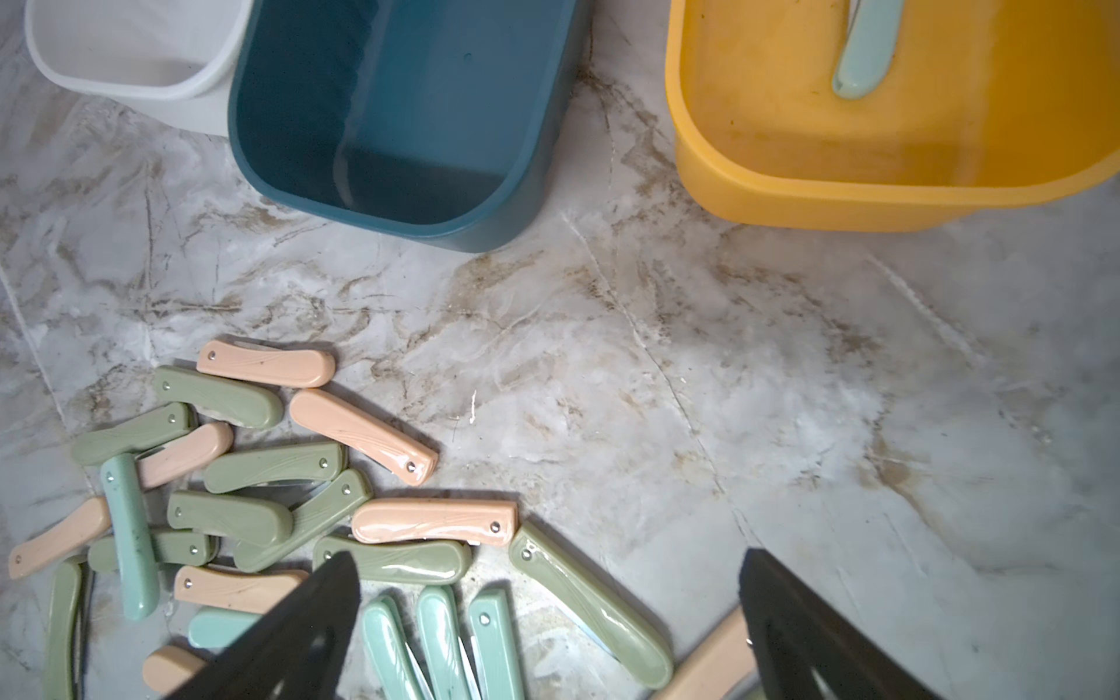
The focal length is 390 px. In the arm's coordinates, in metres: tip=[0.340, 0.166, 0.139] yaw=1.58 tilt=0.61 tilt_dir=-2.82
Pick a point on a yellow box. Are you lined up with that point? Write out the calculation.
Yellow box: at (788, 199)
Where the gripper would land if lowered straight down: (601, 475)
Error right in the image ≈ 0.077 m
Error up in the image ≈ 0.108 m
Image right, in the arm's axes = (cos(yaw), sin(yaw)) = (cos(1.58), sin(1.58)) = (-0.009, 1.000)
Image up, in the arm's axes = (-sin(yaw), cos(yaw)) = (-1.000, -0.009)
Move = error right · image right + error up · image up = 0.077 · (-0.009, 1.000) + 0.108 · (-1.000, -0.009) = (-0.109, 0.076) m
Target = tip + move = (0.340, 0.166) + (-0.109, 0.076) = (0.231, 0.242) m
Length of the move = √((-0.109)² + 0.076²) = 0.133 m
Lined up (within 0.02 m)? 0.133 ≥ 0.02, so no
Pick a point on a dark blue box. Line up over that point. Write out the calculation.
Dark blue box: at (388, 223)
Where the gripper would land if lowered straight down: (601, 475)
Error right in the image ≈ -0.086 m
Error up in the image ≈ 0.110 m
Image right, in the arm's axes = (cos(yaw), sin(yaw)) = (cos(1.58), sin(1.58)) = (-0.009, 1.000)
Image up, in the arm's axes = (-sin(yaw), cos(yaw)) = (-1.000, -0.009)
Move = error right · image right + error up · image up = -0.086 · (-0.009, 1.000) + 0.110 · (-1.000, -0.009) = (-0.109, -0.087) m
Target = tip + move = (0.340, 0.166) + (-0.109, -0.087) = (0.231, 0.079) m
Length of the move = √((-0.109)² + (-0.087)²) = 0.139 m
Lined up before the move (within 0.02 m)? 0.139 ≥ 0.02, so no
